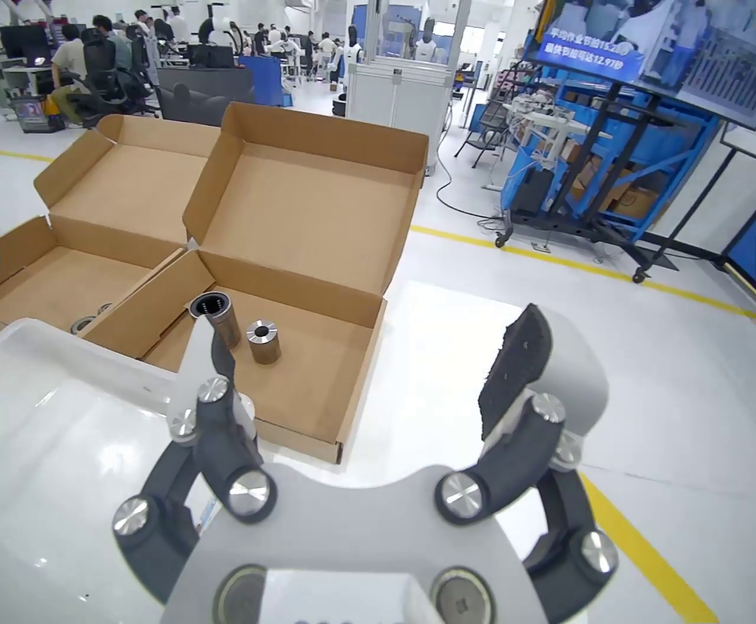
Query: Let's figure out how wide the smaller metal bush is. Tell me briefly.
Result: Probably around 3.6 cm.
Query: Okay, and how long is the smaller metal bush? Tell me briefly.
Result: About 6.2 cm.
